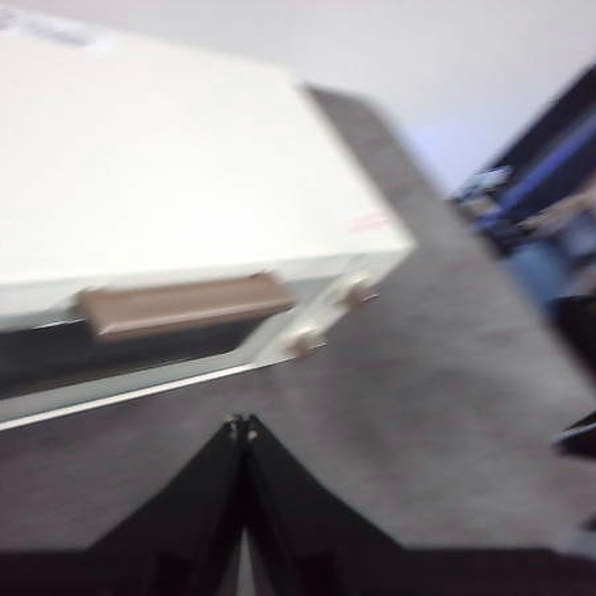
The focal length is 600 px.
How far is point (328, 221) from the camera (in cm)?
42.0
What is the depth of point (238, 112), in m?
0.45
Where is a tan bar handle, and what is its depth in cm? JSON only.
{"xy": [134, 313], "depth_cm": 29.7}
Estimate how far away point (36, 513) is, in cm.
40.7
